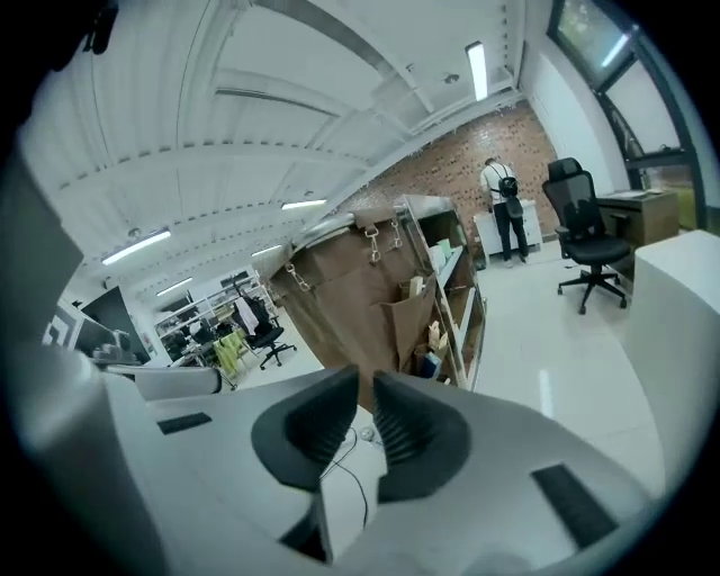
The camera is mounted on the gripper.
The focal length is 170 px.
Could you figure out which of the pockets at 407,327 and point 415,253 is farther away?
Point 415,253.
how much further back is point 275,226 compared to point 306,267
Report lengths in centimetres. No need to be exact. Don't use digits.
Four hundred forty-five centimetres.
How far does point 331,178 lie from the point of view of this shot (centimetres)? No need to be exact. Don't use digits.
Three hundred sixty-two centimetres.
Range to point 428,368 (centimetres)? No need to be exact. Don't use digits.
Thirty-eight centimetres.
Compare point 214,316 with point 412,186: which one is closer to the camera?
Point 412,186.
